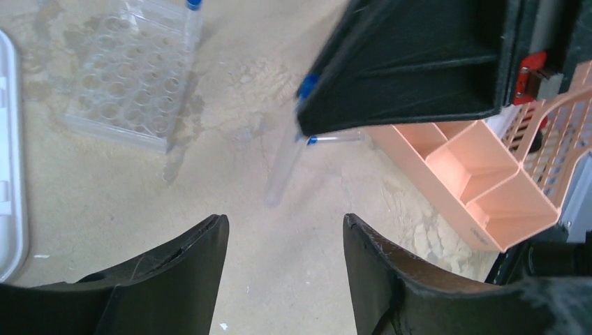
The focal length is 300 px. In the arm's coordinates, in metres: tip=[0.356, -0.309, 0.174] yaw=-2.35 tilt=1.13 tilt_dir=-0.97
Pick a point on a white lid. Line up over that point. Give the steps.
White lid: pixel (13, 202)
Where the gripper would land: (229, 235)
Offset right in the image ≈ -0.164 m
Offset up in the image ≈ 0.019 m
Image right, in the arm's axes = (cos(yaw), sin(yaw)) = (cos(-2.35), sin(-2.35)) = (-0.703, -0.711)
Image up, in the arm's axes = (-sin(yaw), cos(yaw)) = (0.711, -0.703)
Move = offset right × image right + offset up × image up = -0.164 × (-0.703, -0.711) + 0.019 × (0.711, -0.703) = (0.129, 0.103) m
New position = tip + move = (0.356, -0.309) + (0.129, 0.103) = (0.485, -0.206) m
Distance to move = √(0.129² + 0.103²) = 0.165 m
Already lined up (within 0.02 m)? 0.165 ≥ 0.02, so no
